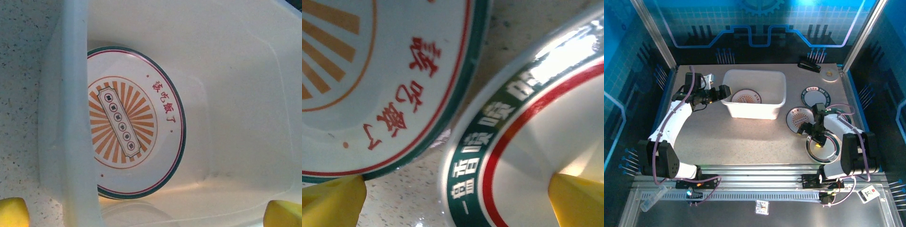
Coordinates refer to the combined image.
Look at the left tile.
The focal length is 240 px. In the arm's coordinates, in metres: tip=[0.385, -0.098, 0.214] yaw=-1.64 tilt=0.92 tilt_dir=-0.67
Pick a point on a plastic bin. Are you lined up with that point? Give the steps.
Plastic bin: at (71, 100)
Going straight down, the gripper lands at: (34, 194)
Gap right in the picture ≈ -0.025 m (measured in the arm's xy plane; from this camera angle, the point appears right of the landing spot)
Gap up in the picture ≈ 0.046 m
Picture right, in the arm's axes = (cos(yaw), sin(yaw)) = (cos(-1.64), sin(-1.64)) = (-0.069, -0.998)
Picture up, in the arm's axes = (-sin(yaw), cos(yaw)) = (0.998, -0.069)
Move = gap right × picture right + gap up × picture up = -0.025 × (-0.069, -0.998) + 0.046 × (0.998, -0.069) = (0.048, 0.022) m
New position = tip + move = (0.385, -0.098) + (0.048, 0.022) = (0.433, -0.076) m
Length of the move = √(0.048² + 0.022²) = 0.053 m
Lined up (within 0.02 m)? 0.053 ≥ 0.02, so no
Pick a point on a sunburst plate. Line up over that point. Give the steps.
Sunburst plate: at (130, 122)
Going straight down, the gripper lands at: (34, 194)
Gap right in the picture ≈ 0.095 m
Gap up in the picture ≈ 0.085 m
Picture right, in the arm's axes = (cos(yaw), sin(yaw)) = (cos(-1.64), sin(-1.64)) = (-0.069, -0.998)
Picture up, in the arm's axes = (-sin(yaw), cos(yaw)) = (0.998, -0.069)
Move = gap right × picture right + gap up × picture up = 0.095 × (-0.069, -0.998) + 0.085 × (0.998, -0.069) = (0.078, -0.101) m
New position = tip + move = (0.385, -0.098) + (0.078, -0.101) = (0.463, -0.199) m
Length of the move = √(0.078² + (-0.101)²) = 0.128 m
Lined up already (within 0.02 m)? 0.128 ≥ 0.02, so no
